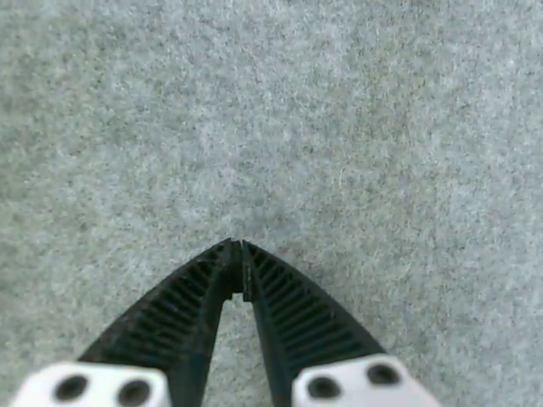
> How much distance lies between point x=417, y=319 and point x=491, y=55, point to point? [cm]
About 12.3 centimeters.
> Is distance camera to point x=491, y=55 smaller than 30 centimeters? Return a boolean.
True
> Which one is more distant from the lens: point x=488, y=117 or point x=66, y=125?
Point x=488, y=117.
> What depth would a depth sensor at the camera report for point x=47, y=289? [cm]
About 13.9 centimeters.
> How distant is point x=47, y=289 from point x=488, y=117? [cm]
About 19.5 centimeters.
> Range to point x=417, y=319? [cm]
About 17.2 centimeters.
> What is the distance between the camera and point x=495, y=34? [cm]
About 17.3 centimeters.
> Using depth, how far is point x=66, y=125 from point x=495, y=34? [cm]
About 18.4 centimeters.
